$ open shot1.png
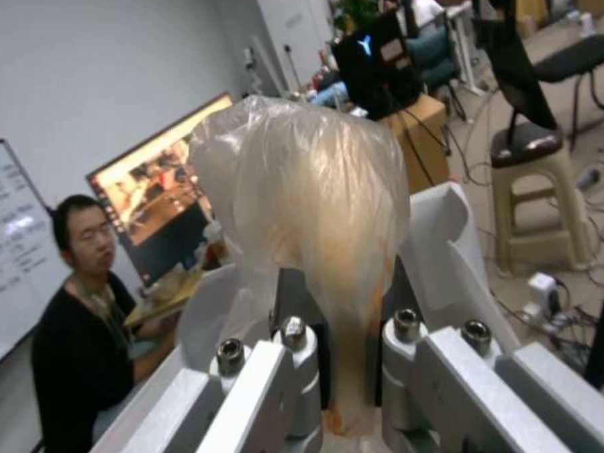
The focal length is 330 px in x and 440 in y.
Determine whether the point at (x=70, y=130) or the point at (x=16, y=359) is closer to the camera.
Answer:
The point at (x=16, y=359)
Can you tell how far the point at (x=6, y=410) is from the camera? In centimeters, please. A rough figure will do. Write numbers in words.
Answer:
One hundred ninety-five centimetres
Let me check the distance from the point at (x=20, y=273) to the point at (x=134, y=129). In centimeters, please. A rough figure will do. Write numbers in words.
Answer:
One hundred forty-five centimetres
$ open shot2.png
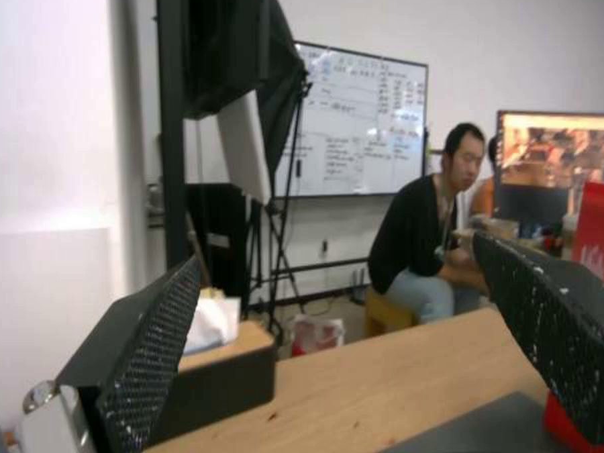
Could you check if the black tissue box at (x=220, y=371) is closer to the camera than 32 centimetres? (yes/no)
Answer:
No
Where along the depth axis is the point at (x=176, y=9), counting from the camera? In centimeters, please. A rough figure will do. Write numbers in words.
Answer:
Sixty-three centimetres
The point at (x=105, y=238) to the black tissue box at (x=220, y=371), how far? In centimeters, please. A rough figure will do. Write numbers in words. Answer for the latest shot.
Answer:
Twenty-two centimetres
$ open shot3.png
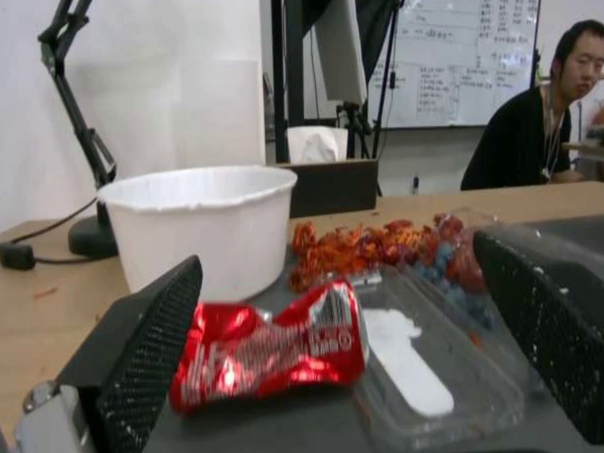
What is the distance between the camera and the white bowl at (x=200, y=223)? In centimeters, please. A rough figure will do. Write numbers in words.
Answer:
Thirty-one centimetres
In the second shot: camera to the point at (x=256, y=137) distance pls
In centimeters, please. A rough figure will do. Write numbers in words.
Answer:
One hundred twelve centimetres
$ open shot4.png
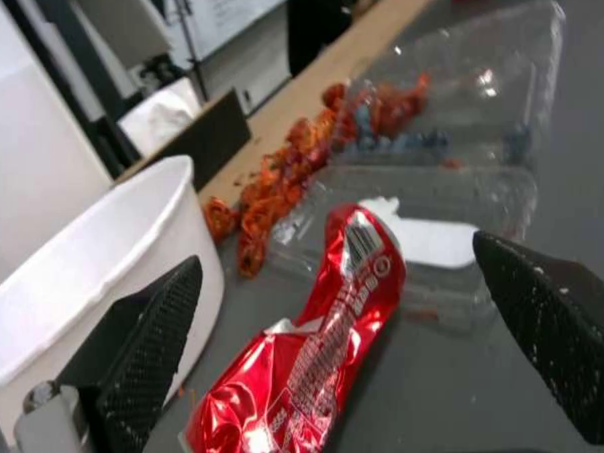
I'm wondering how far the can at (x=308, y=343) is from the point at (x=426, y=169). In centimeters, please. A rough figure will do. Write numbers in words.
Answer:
Eighteen centimetres
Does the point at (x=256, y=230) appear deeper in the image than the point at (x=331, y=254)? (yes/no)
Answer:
Yes
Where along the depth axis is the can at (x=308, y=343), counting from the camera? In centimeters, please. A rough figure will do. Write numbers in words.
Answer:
Sixteen centimetres
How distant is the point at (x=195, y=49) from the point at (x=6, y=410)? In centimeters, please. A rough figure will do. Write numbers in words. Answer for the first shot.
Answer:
Three hundred fifty-three centimetres
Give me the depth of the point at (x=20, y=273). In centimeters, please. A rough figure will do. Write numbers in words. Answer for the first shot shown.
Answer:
Two hundred seven centimetres
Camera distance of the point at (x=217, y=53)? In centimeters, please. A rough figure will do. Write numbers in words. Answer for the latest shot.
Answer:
Two hundred fifty-eight centimetres
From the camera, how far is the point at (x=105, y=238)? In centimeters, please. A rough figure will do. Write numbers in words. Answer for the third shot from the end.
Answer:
Forty-seven centimetres
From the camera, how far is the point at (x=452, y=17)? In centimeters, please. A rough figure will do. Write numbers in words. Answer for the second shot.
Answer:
Two hundred ninety-one centimetres
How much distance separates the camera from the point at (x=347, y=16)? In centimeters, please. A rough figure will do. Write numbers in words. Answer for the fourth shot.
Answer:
One hundred seventy-nine centimetres
